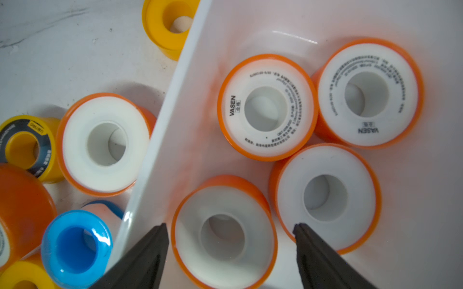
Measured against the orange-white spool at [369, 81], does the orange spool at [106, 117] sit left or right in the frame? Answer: left
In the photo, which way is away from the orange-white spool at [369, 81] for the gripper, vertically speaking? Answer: down
